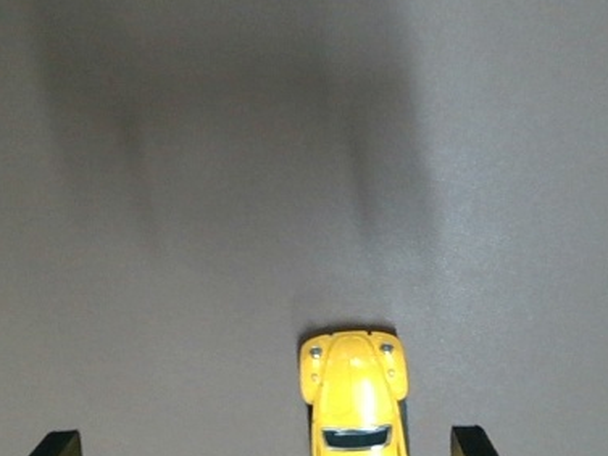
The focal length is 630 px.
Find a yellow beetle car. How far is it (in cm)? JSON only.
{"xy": [350, 368], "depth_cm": 24.4}
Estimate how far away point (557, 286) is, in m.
0.273
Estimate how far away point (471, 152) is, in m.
0.266
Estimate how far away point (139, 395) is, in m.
0.298
